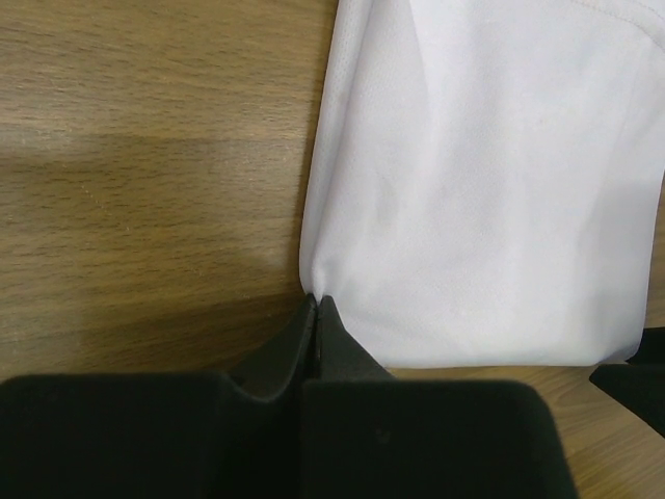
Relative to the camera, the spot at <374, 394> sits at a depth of 1.3 inches.
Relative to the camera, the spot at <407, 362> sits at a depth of 6.6 inches.
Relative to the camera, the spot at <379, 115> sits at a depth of 5.7 inches.
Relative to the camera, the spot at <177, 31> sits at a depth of 4.6 inches.
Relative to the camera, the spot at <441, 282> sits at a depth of 6.6 inches.
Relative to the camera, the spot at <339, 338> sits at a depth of 4.0 inches.
